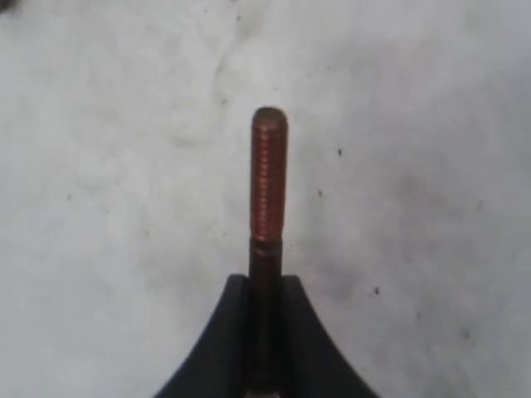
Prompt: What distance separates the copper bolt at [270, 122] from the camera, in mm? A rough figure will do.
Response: 88

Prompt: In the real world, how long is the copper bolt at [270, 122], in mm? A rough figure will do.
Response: 32

